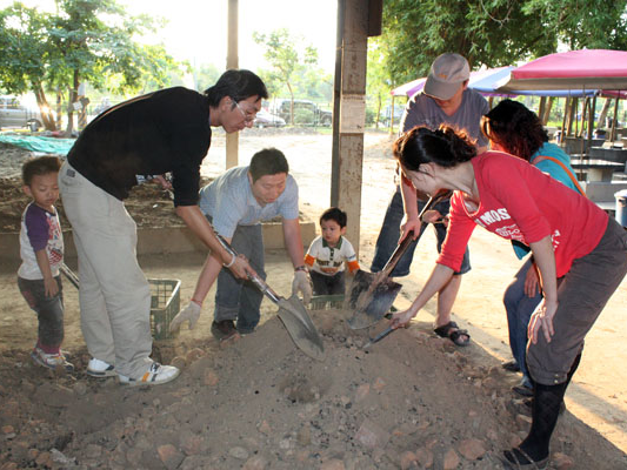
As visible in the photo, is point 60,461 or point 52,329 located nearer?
point 60,461

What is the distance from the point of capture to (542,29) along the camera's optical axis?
14549 millimetres

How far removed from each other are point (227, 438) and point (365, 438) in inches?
21.3

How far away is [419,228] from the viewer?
3131 millimetres

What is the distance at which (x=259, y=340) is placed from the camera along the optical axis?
2802mm

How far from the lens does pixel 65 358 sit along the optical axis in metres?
2.95

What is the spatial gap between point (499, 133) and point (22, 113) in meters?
23.2

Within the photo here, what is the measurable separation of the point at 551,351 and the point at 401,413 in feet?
2.12

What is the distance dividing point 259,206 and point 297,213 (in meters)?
0.25

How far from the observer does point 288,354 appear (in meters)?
2.54

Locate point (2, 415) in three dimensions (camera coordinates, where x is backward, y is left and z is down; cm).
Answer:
(-227, 134, 78)

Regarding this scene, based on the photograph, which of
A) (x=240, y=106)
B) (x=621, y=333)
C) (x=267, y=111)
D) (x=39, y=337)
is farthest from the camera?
(x=267, y=111)

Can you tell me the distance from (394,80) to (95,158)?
17.2 meters

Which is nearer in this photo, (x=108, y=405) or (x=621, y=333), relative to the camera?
(x=108, y=405)

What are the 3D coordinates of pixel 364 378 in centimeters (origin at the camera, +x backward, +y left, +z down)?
(-232, -22, 63)

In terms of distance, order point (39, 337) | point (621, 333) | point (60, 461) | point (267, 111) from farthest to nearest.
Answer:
point (267, 111), point (621, 333), point (39, 337), point (60, 461)

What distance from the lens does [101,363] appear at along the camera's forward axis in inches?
109

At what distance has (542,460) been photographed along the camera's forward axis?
6.90ft

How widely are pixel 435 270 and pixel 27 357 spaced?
7.46ft

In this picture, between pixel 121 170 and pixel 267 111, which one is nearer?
pixel 121 170

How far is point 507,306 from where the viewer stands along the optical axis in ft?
8.65

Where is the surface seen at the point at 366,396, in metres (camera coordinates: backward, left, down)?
(-2.23, -0.22, 0.68)

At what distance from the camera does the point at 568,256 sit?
2.03 meters
